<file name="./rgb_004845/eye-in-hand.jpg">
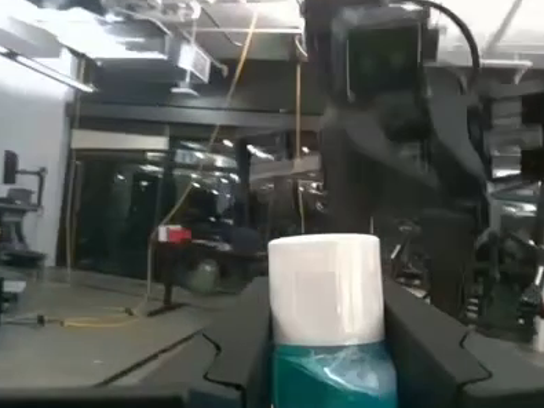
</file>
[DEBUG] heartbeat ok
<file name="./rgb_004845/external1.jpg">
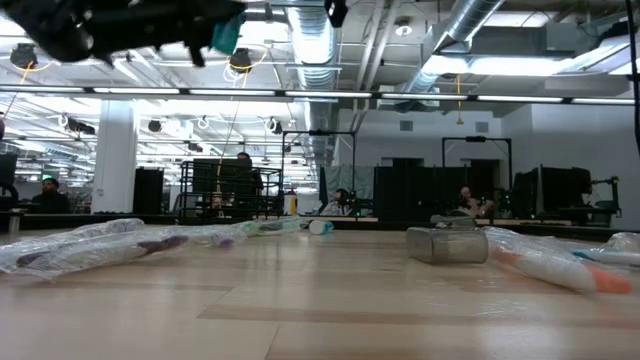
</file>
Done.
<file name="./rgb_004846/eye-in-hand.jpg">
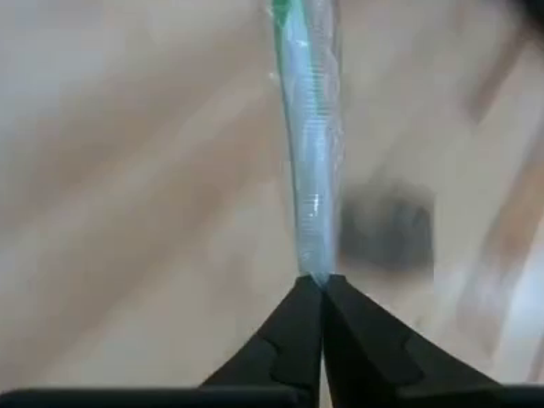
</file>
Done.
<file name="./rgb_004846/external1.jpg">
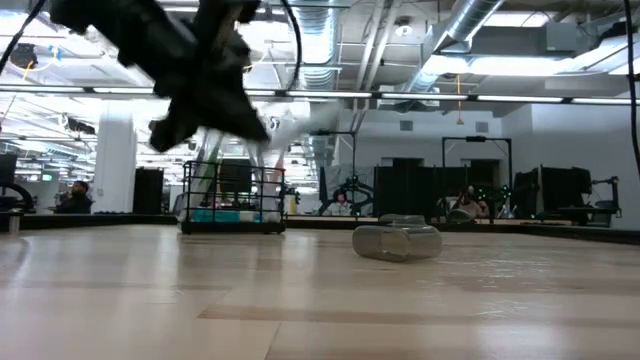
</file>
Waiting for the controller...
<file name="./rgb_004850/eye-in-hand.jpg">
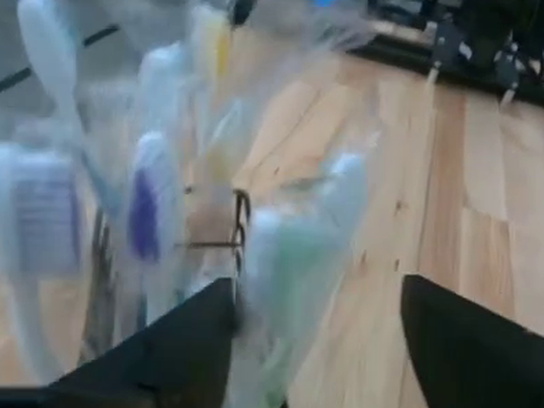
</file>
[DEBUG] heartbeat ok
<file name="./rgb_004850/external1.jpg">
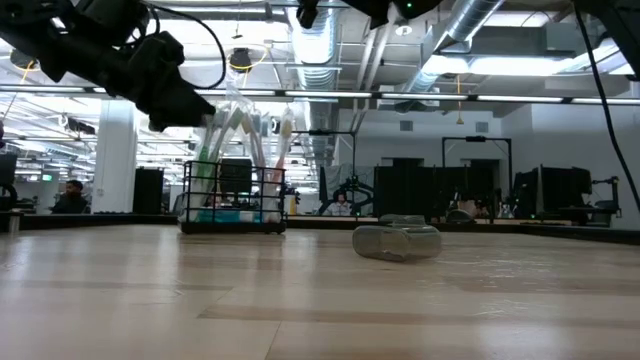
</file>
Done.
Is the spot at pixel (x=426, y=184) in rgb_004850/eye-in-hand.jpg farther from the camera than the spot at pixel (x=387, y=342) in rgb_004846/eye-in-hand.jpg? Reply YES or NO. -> YES.
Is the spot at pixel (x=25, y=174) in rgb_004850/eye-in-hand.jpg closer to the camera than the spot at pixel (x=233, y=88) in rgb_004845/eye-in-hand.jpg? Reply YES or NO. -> YES.
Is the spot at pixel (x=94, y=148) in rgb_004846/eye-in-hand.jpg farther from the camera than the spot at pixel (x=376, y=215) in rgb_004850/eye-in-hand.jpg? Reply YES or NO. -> NO.
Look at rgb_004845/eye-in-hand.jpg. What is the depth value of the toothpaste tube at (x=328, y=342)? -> 0.08 metres.
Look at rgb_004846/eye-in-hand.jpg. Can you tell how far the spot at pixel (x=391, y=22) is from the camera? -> 0.34 metres.
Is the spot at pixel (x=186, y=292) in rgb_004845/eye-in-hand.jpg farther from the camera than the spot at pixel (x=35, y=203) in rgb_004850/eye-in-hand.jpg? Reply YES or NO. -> YES.
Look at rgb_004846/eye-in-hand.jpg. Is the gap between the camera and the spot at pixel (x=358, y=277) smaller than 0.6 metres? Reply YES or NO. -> YES.
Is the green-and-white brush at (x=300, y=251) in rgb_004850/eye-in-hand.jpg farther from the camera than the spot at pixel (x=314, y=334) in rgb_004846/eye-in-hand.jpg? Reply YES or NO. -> YES.
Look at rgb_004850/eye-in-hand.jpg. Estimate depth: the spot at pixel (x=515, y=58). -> 0.63 metres.
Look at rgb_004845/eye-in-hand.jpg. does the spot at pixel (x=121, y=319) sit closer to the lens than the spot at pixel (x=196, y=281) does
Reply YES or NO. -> YES.
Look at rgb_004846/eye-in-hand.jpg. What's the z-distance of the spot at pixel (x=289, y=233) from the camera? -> 0.23 metres.
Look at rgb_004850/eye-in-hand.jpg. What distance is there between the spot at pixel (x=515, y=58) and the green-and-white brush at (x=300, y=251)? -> 0.67 metres.
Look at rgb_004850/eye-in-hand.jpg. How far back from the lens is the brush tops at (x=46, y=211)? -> 0.10 metres.
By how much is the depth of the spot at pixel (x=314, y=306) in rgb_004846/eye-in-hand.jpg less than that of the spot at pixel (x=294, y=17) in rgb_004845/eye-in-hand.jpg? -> 4.13 metres.
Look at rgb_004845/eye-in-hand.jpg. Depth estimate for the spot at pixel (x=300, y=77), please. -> 5.26 metres.
